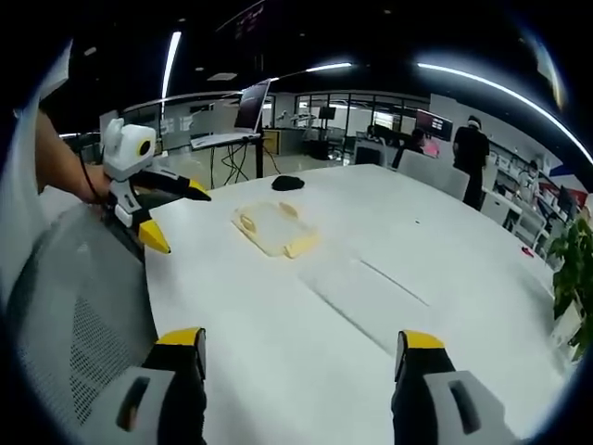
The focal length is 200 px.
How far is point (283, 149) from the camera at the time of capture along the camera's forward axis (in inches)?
181.52

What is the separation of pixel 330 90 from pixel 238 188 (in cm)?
590.3

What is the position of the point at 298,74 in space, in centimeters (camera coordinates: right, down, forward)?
(2.1, -496.8, 444.2)

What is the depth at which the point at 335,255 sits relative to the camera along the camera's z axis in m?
0.329

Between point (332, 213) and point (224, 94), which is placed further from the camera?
point (224, 94)

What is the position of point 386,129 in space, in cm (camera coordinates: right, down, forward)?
(222.8, -270.6, 399.9)

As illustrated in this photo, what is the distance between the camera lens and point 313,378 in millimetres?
158

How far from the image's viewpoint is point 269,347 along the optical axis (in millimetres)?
187

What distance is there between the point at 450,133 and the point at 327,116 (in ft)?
9.894

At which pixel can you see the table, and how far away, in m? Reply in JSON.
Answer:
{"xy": [371, 278], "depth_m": 0.284}

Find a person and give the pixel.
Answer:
(473, 148)

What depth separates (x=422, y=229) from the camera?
43.1 centimetres

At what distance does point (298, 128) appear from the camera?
4.656 metres

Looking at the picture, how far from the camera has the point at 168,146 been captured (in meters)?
4.078

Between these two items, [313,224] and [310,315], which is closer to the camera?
[310,315]

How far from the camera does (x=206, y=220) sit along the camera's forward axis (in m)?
0.404

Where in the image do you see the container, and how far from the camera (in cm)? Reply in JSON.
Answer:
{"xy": [273, 228], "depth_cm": 38.6}

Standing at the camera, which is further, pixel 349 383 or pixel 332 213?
pixel 332 213

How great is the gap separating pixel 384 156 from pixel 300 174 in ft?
11.337

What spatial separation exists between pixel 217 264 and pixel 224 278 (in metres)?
0.036
